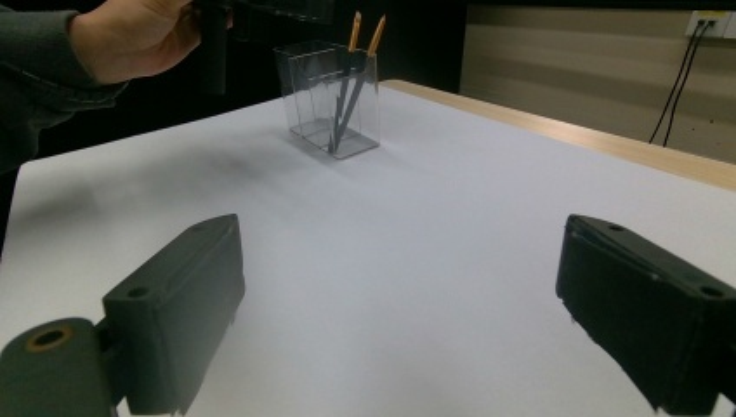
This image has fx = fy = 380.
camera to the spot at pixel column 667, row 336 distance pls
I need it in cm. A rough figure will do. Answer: Around 6 centimetres.
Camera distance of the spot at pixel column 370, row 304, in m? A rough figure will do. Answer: Around 0.24 metres.
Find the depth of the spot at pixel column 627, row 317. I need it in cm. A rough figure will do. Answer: Around 7 centimetres.
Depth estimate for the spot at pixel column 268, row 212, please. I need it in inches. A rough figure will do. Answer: Around 13 inches.
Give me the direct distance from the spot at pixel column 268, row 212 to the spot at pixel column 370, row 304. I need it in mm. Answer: Around 145 millimetres.
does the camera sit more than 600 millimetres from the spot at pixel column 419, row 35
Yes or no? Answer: Yes.
